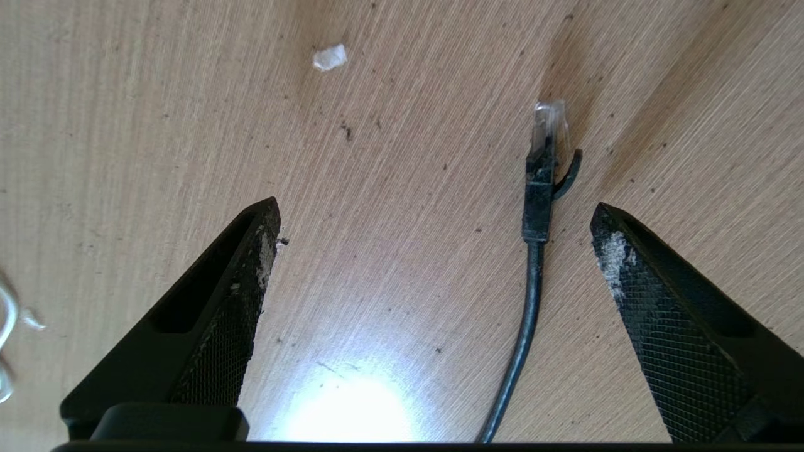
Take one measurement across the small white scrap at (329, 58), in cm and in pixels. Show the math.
Physical span ≈ 1.0 cm
Edges: (312, 65), (346, 52)
Span in pixels = √((346 - 312)² + (65 - 52)²) = 36 px
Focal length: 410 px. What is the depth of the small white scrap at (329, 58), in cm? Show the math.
Distance from the camera = focal length · physical span / span in pixels = 410 · 1.0 / 36 = 11.4 cm
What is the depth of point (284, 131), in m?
0.127
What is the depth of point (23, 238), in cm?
16.0
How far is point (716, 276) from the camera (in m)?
0.134
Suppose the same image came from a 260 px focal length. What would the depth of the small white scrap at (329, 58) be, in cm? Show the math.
Distance from the camera = focal length · physical span / span in pixels = 260 · 1.0 / 36 = 7.2 cm
